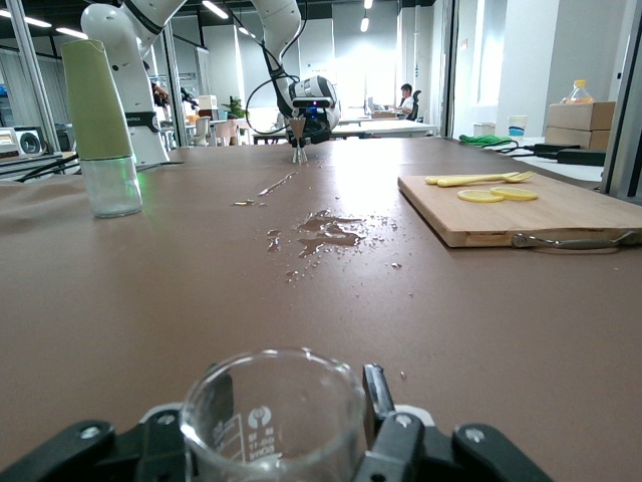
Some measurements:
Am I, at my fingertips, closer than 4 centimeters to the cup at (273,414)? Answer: yes
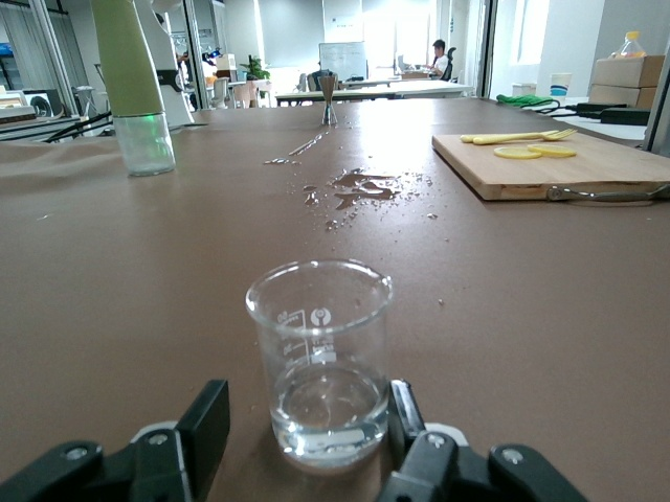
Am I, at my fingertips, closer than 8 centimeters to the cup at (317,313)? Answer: yes
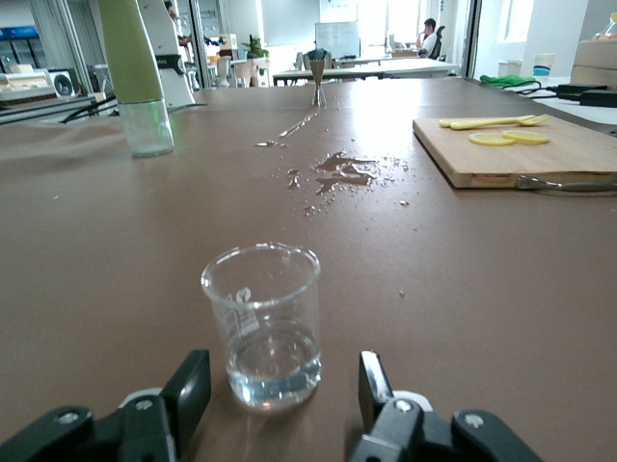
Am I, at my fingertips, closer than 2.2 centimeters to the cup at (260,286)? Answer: no
